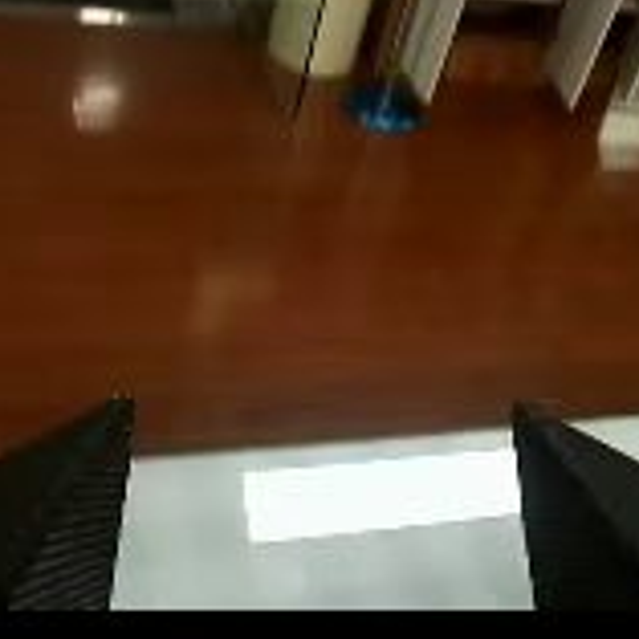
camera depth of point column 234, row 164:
218 centimeters
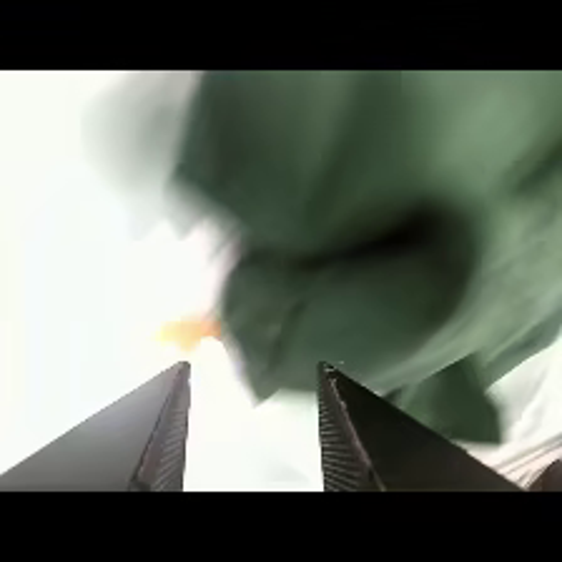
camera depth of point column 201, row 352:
27 centimeters
